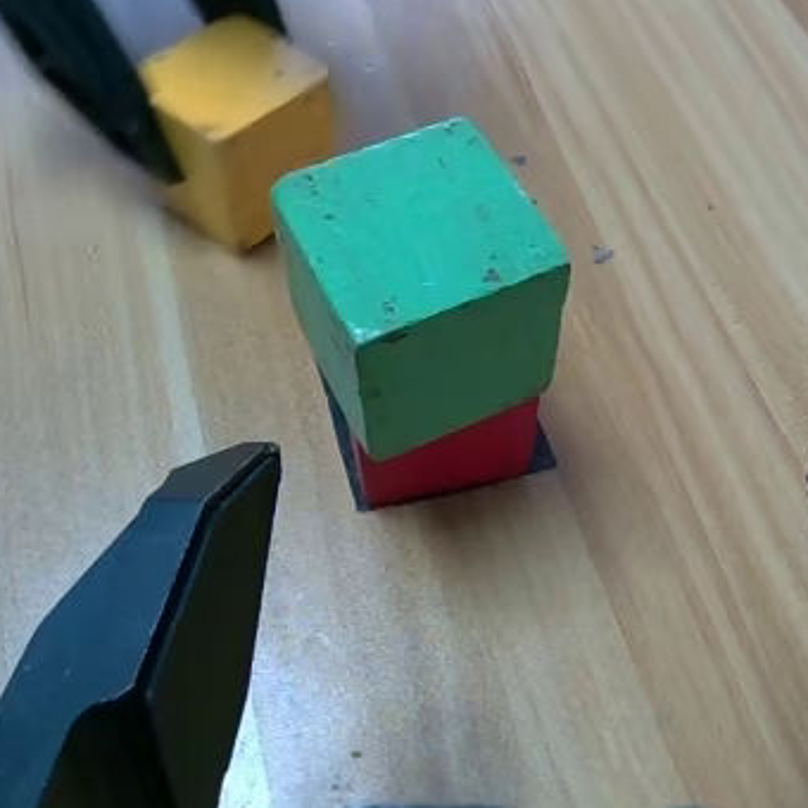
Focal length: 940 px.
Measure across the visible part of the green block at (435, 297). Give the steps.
Physical span ≈ 5.4 cm
Edge pixels: (371, 145), (486, 416)
Span in the image = √((486 - 371)² + (416 - 145)²) = 294 px
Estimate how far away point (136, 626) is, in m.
0.085
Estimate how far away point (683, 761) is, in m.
0.191
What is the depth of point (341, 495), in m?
0.222
